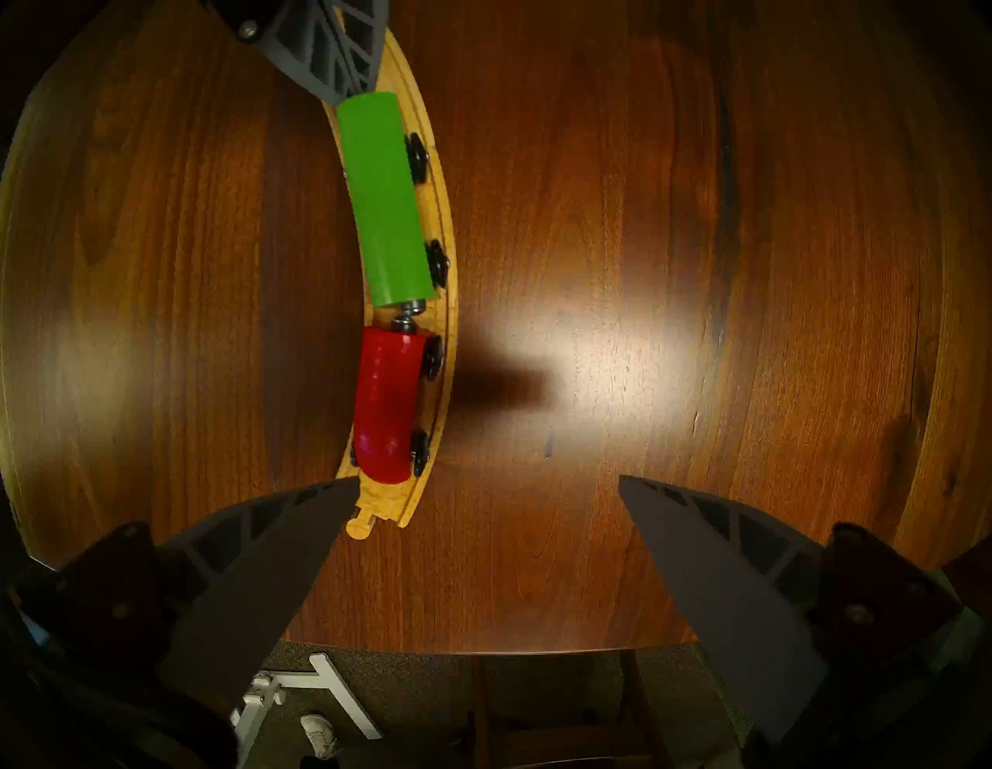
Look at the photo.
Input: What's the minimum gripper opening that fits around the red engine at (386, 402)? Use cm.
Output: 2.2
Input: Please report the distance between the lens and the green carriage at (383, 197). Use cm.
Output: 11.9
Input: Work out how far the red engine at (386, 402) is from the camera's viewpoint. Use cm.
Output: 13.5
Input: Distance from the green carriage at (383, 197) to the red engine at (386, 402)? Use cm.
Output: 7.0
